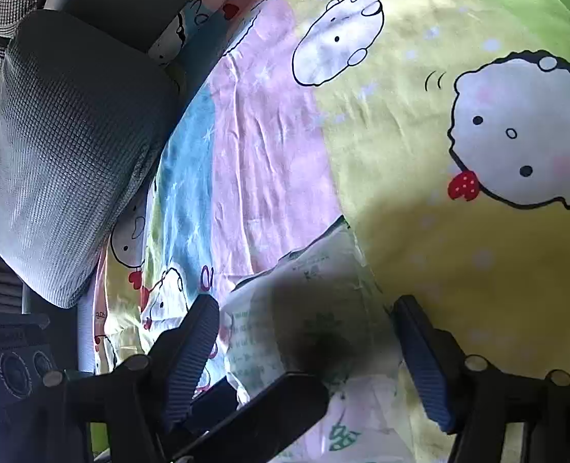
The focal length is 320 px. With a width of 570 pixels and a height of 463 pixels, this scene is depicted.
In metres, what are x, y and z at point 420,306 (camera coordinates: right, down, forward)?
(0.046, 0.026, 0.099)

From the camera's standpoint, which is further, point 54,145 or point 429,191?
point 54,145

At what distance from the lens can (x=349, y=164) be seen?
148mm

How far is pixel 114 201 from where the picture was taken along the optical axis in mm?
393

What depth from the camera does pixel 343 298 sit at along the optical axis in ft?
0.36

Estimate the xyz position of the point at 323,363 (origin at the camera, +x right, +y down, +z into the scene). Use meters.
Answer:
(0.013, 0.047, 0.104)

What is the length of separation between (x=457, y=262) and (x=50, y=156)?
1.482ft

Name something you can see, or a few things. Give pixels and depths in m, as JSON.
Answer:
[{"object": "grey cushion", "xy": [72, 153], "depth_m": 0.324}]

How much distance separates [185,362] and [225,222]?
14.6 cm

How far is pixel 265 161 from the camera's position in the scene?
7.96 inches

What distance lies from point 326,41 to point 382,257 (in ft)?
0.48

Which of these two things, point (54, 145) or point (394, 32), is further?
point (54, 145)

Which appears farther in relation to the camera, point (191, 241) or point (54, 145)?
point (54, 145)

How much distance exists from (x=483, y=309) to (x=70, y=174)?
44.3cm

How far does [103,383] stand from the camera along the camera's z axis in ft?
0.23

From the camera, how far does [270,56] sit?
0.755ft

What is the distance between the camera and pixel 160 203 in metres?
0.35

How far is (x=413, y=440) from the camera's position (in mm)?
97
